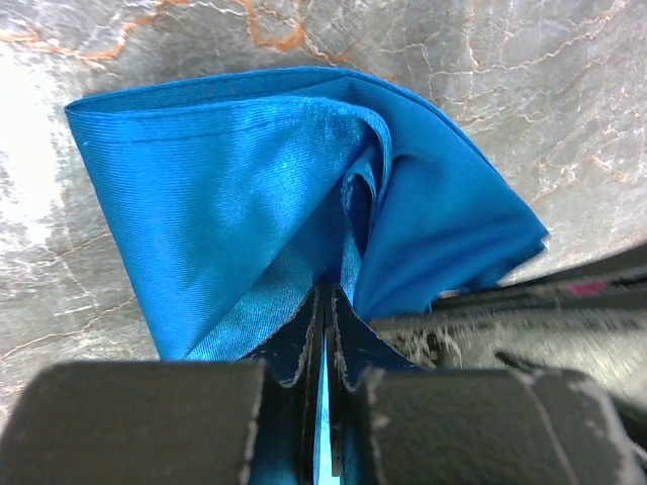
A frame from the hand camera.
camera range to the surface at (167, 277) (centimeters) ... 12.1
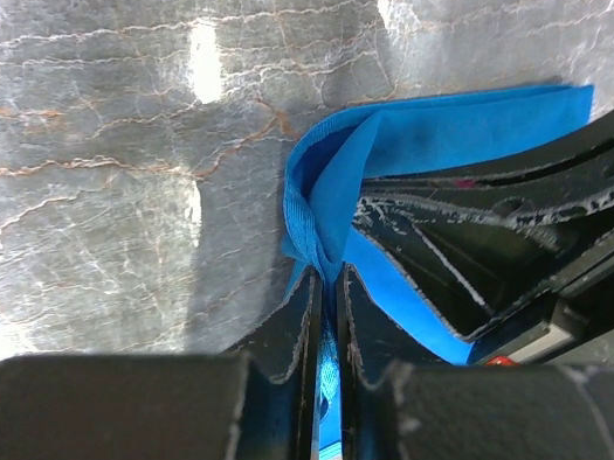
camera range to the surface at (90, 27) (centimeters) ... 13.3
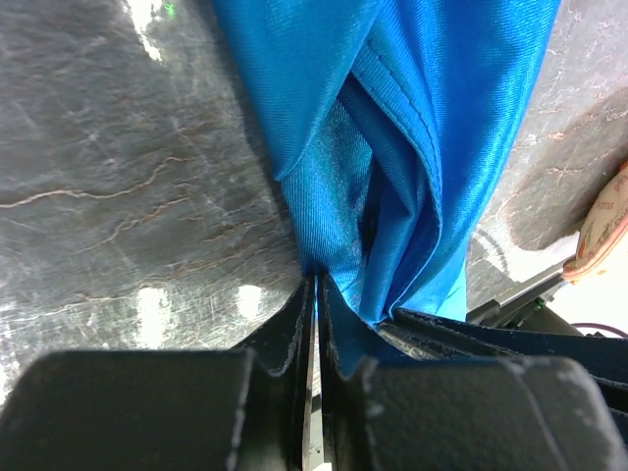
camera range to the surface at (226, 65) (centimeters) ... 8.1
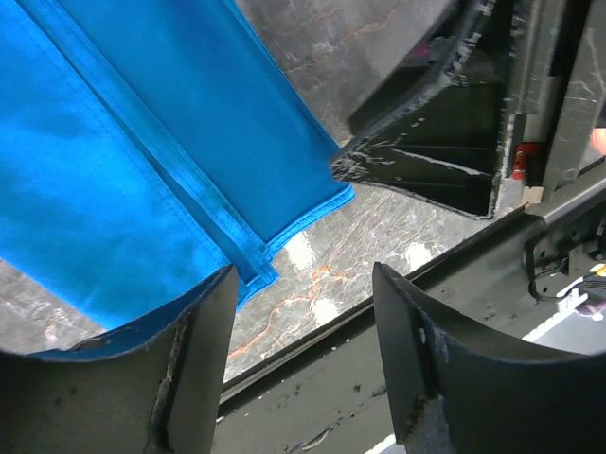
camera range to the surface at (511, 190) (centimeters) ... 29.4
